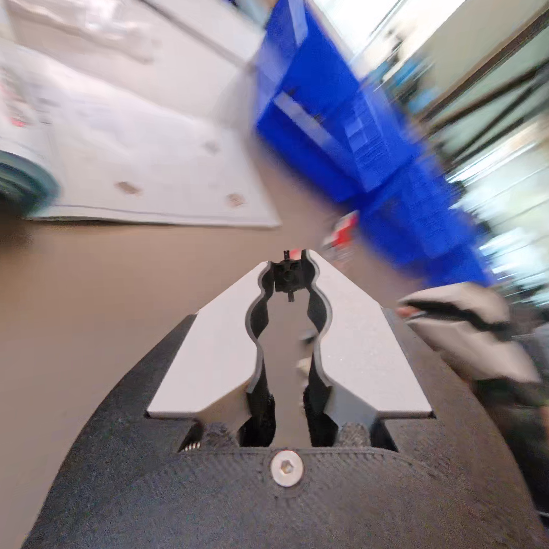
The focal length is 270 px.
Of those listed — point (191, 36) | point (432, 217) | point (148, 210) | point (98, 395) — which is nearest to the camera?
point (98, 395)

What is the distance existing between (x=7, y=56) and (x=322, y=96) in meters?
0.549

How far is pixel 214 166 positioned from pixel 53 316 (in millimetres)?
188

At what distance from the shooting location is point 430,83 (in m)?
4.214

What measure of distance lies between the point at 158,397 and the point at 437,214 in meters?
0.620

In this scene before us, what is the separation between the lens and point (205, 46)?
14.79 inches

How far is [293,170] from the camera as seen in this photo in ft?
1.236

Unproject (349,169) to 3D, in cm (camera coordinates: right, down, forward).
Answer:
(10.6, -14.7, 38.3)

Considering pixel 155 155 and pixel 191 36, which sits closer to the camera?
pixel 155 155

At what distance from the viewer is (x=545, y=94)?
15.316ft

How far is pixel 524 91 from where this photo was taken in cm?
477.1

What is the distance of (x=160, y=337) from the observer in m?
0.156

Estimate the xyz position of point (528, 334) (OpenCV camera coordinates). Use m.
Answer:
(0.197, 0.047, 0.197)

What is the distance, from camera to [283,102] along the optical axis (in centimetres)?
31.3

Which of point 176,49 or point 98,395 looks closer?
point 98,395

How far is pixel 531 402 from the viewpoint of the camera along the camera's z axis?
6.21 inches

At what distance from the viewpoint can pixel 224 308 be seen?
0.097 metres

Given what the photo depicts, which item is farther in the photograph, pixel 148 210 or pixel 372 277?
pixel 372 277

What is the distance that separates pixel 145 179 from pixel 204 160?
2.90 inches

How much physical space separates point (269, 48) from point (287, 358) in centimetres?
44.8

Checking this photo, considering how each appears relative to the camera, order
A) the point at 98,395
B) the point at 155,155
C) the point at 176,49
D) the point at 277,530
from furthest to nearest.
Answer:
the point at 176,49, the point at 155,155, the point at 98,395, the point at 277,530

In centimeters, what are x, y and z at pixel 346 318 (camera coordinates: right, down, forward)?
(2.5, 1.5, 9.0)

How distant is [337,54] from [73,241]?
57.7 centimetres
